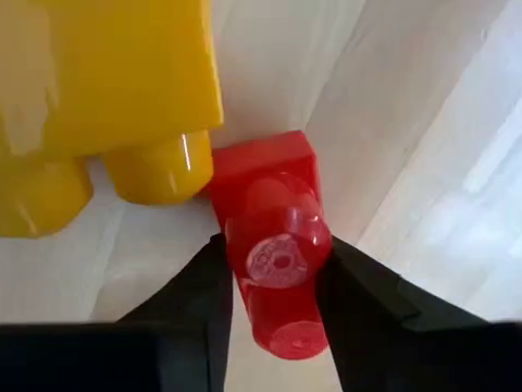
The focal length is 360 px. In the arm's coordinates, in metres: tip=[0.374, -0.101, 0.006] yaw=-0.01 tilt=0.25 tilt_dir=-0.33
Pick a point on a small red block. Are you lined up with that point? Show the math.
Small red block: pixel (274, 256)
Where the gripper would land: (268, 256)
Offset right in the image ≈ -0.006 m
Offset up in the image ≈ 0.015 m
Image right, in the arm's axes = (cos(yaw), sin(yaw)) = (cos(-0.01), sin(-0.01)) = (1.000, -0.010)
Image up, in the arm's axes = (-sin(yaw), cos(yaw)) = (0.010, 1.000)
Move = offset right · image right + offset up · image up = -0.006 · (1.000, -0.010) + 0.015 · (0.010, 1.000) = (-0.006, 0.015) m
Target = tip + move = (0.374, -0.101) + (-0.006, 0.015) = (0.368, -0.086) m
Length of the move = √((-0.006)² + 0.015²) = 0.016 m
Lined up (within 0.02 m)? 0.016 < 0.02, so yes
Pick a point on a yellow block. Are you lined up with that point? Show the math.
Yellow block: pixel (52, 87)
Where the gripper would land: (268, 256)
Offset right in the image ≈ -0.047 m
Offset up in the image ≈ 0.056 m
Image right, in the arm's axes = (cos(yaw), sin(yaw)) = (cos(-0.01), sin(-0.01)) = (1.000, -0.010)
Image up, in the arm's axes = (-sin(yaw), cos(yaw)) = (0.010, 1.000)
Move = offset right · image right + offset up · image up = -0.047 · (1.000, -0.010) + 0.056 · (0.010, 1.000) = (-0.046, 0.056) m
Target = tip + move = (0.374, -0.101) + (-0.046, 0.056) = (0.328, -0.045) m
Length of the move = √((-0.046)² + 0.056²) = 0.072 m
Lined up (within 0.02 m)? 0.072 ≥ 0.02, so no
